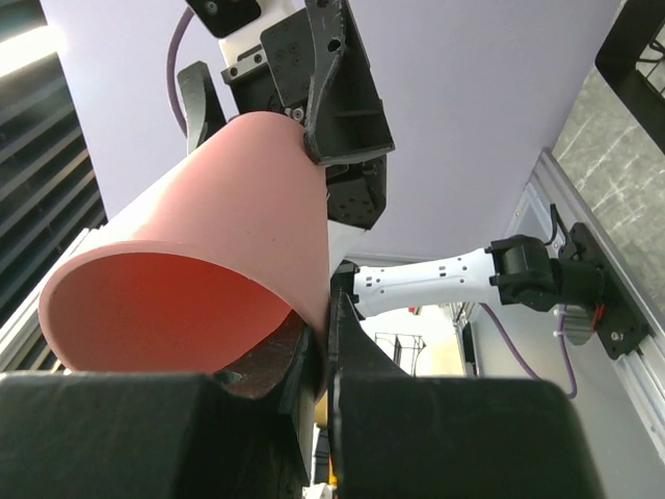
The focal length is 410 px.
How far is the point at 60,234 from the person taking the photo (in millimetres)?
2631

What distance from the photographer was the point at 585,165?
0.608 meters

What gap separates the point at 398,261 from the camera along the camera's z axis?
3.100ft

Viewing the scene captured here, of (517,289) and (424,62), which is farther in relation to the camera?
(424,62)

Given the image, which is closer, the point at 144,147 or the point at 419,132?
the point at 419,132

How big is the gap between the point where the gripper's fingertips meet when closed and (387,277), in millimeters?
428

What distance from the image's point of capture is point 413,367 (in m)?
1.862

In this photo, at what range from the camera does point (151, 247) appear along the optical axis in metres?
0.097

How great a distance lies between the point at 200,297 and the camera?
16.6cm

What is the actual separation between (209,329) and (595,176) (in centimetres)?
60.8

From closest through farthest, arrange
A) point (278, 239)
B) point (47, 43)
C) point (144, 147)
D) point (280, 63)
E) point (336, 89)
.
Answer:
1. point (278, 239)
2. point (336, 89)
3. point (280, 63)
4. point (144, 147)
5. point (47, 43)

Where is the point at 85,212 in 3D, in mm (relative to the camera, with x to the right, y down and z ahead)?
(-1798, -247, 2858)

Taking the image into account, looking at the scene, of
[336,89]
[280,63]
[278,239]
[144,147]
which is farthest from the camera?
[144,147]

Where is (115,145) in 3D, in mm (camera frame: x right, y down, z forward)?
(-437, -199, 789)

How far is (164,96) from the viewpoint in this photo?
0.715 m

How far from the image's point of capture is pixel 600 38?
1.978ft

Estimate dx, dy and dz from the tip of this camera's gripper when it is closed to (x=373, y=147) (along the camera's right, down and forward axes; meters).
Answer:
(0.024, -0.074, 0.076)

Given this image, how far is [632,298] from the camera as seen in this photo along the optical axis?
48.3 centimetres

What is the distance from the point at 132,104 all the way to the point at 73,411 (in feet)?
2.715

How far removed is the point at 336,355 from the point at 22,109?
2803mm

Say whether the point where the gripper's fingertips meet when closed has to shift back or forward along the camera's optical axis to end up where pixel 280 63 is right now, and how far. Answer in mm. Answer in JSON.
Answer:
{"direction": "forward", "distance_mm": 108}

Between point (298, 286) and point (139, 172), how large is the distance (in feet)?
2.738

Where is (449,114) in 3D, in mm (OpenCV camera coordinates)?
(188, -229, 703)

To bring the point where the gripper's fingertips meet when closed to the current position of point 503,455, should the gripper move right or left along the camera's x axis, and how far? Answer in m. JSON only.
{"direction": "right", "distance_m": 0.017}

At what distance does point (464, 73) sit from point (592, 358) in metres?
0.466

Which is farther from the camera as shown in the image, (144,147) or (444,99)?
(144,147)

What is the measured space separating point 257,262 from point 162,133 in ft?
2.500
